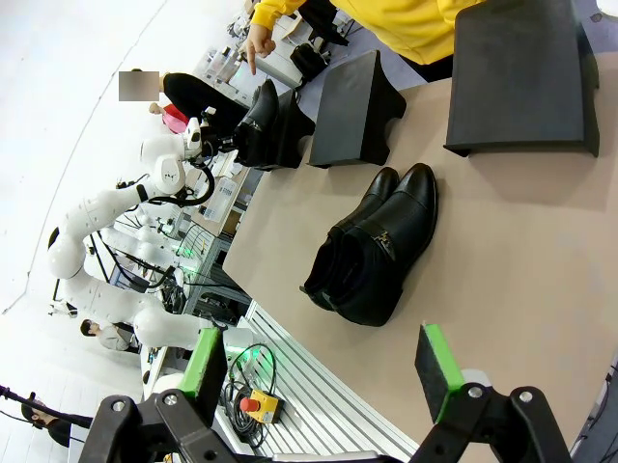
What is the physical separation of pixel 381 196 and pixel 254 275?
0.518 metres

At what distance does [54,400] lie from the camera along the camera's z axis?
275.8 centimetres

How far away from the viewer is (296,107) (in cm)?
102.1

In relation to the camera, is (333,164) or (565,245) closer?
(565,245)

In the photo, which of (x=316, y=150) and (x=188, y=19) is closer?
(x=316, y=150)

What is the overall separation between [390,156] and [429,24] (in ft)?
1.107

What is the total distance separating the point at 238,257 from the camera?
116.0 centimetres

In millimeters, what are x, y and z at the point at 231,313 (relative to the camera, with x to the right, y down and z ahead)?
(-630, 605, 2714)

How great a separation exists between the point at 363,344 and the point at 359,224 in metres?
0.191

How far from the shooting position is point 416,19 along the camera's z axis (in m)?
0.649

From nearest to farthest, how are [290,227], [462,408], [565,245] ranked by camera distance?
[462,408]
[565,245]
[290,227]

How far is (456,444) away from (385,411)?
417mm

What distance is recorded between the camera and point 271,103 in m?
0.995

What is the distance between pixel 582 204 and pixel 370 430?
538mm

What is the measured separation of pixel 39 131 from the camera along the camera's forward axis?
11.992 ft

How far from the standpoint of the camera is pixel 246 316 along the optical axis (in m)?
1.256

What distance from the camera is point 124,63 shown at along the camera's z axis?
3927mm

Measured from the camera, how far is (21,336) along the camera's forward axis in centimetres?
328.6

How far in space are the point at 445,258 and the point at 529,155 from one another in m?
0.189

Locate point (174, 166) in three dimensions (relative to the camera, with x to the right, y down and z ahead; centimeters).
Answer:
(-37.9, -20.1, 91.6)

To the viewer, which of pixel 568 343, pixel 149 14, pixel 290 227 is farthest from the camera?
pixel 149 14

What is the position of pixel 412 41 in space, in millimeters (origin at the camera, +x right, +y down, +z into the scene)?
(245, -470, 724)
